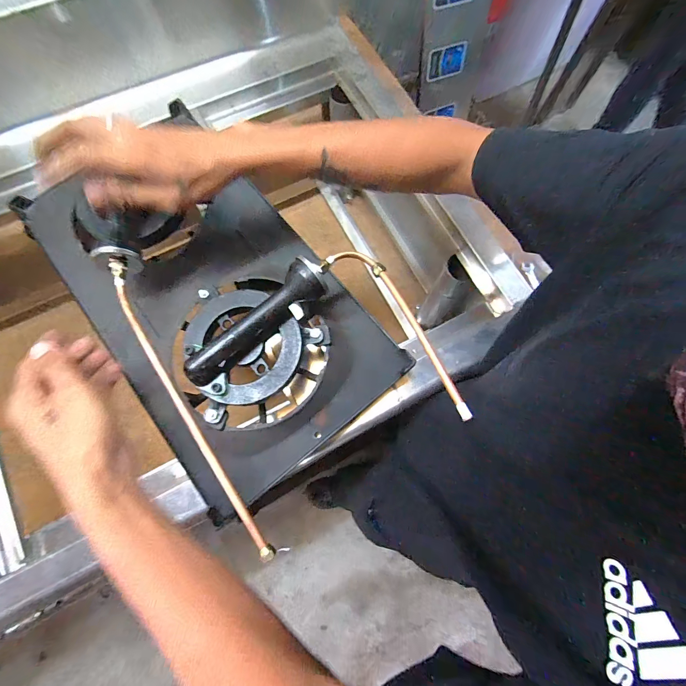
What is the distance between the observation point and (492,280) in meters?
0.48

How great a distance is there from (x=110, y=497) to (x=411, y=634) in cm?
135.8

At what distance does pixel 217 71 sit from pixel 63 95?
0.807ft

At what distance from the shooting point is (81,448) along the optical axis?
246 mm

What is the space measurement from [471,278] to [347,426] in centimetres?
29.2

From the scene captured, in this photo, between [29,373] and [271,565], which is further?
[271,565]

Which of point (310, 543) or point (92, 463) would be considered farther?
point (310, 543)

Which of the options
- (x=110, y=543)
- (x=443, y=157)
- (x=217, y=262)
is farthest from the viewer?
(x=217, y=262)

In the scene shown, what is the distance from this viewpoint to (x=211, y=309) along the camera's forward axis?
0.38m

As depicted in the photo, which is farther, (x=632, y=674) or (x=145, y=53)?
(x=145, y=53)

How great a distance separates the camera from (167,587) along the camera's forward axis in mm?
226

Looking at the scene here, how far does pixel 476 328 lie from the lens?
46.0 centimetres

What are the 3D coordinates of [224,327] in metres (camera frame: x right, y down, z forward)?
(-0.139, -0.018, 0.388)

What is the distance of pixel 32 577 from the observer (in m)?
0.37

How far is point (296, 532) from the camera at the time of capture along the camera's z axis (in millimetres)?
1318

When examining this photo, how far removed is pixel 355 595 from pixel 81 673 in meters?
1.02

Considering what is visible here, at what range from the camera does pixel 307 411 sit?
0.40 metres

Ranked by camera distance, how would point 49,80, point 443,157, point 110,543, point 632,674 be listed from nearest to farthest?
point 632,674
point 110,543
point 443,157
point 49,80

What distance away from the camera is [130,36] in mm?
528

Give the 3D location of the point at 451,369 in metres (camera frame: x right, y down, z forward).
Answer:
(0.141, 0.034, 0.431)

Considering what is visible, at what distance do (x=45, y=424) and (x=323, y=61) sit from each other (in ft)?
2.22

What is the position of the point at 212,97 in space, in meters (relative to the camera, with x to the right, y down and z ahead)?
(-0.219, -0.412, 0.554)

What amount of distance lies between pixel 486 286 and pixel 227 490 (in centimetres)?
43.1
